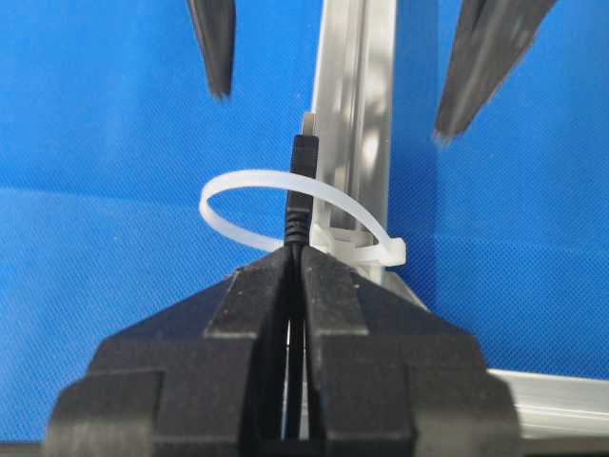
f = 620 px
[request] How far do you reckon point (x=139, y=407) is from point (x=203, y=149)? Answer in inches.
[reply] 7.5 in
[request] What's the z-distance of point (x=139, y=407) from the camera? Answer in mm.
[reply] 68 mm
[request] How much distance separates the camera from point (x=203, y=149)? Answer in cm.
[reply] 24.9 cm
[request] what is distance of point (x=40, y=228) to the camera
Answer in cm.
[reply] 23.2 cm
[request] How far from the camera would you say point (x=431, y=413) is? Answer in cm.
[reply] 6.9 cm
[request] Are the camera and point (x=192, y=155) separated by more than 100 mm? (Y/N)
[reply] Y
